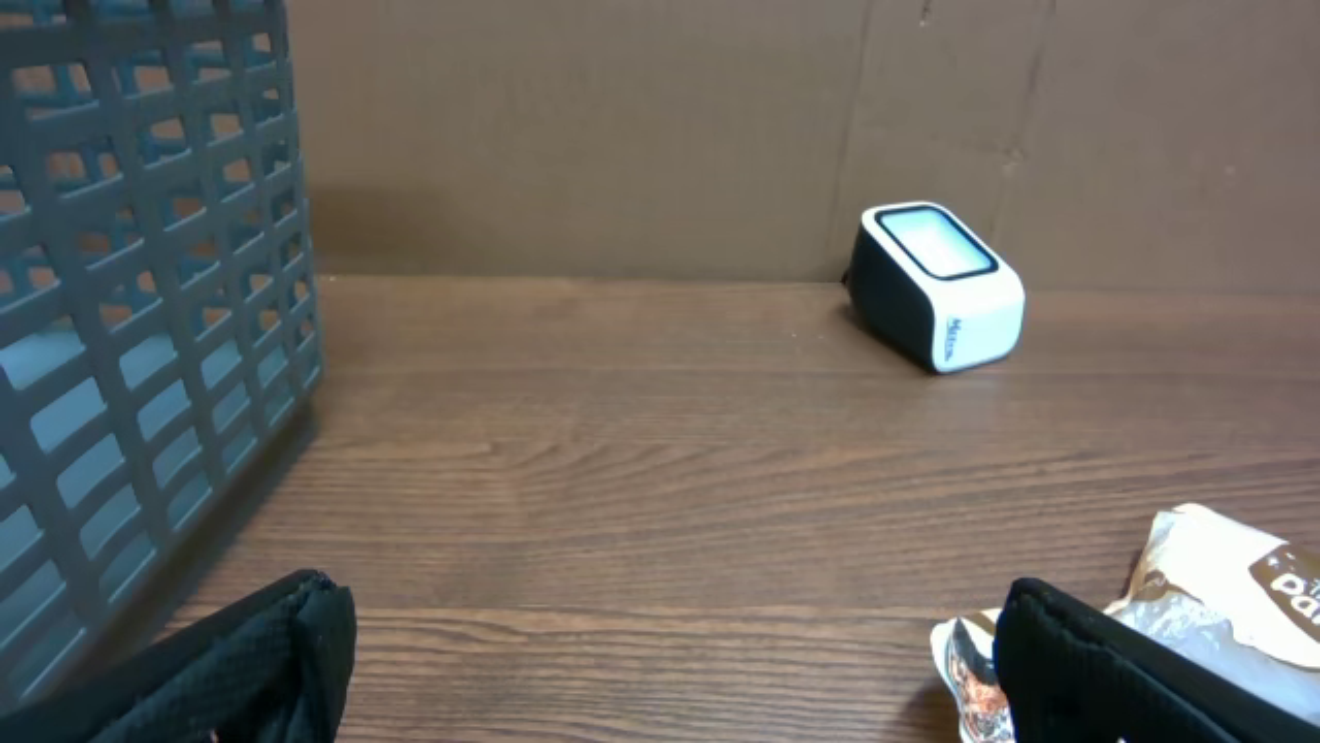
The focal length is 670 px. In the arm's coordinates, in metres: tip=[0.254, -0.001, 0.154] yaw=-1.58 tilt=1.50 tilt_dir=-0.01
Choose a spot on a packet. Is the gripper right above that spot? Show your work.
Packet: at (1222, 599)
Spot straight below the gripper: below the image
Offset right in the image ≈ 0.226 m
Offset up in the image ≈ 0.116 m
Image right, in the arm's axes = (cos(yaw), sin(yaw)) = (cos(-1.58), sin(-1.58)) = (-0.009, -1.000)
Image up, in the arm's axes = (-sin(yaw), cos(yaw)) = (1.000, -0.009)
Move = offset right * image right + offset up * image up = 0.226 * (-0.009, -1.000) + 0.116 * (1.000, -0.009) = (0.114, -0.227) m
New position = tip + move = (0.254, -0.001) + (0.114, -0.227) = (0.368, -0.228) m
Distance to move = sqrt(0.114^2 + (-0.227)^2) = 0.254 m
Lined up (within 0.02 m)? 0.254 >= 0.02, so no
